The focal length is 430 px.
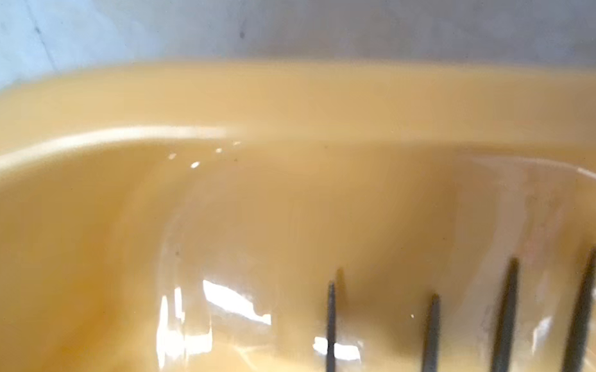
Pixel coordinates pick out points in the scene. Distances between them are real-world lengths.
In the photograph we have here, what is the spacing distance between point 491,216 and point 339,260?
0.038 m

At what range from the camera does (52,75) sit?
3.92 inches

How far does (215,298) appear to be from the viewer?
109mm

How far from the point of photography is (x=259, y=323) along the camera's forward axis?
0.361ft

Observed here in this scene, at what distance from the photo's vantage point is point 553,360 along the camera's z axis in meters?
0.110

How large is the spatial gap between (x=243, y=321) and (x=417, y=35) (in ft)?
0.251

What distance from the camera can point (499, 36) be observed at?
3.69 inches

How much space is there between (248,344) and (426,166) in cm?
6.2

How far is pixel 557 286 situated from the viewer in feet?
0.344

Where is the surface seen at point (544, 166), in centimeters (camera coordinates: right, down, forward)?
(5.8, -0.4, 9.8)

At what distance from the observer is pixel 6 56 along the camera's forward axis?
0.099 metres

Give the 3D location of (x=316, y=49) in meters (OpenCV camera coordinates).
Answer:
(0.005, -0.028, 0.096)

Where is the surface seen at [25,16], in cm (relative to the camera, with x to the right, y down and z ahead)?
(-5.7, -3.3, 9.7)

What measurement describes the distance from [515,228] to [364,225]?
1.45 inches

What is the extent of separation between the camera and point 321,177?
3.97 inches

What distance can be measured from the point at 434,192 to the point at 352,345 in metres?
0.043

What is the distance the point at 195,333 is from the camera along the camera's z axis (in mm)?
112

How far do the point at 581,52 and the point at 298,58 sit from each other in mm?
63
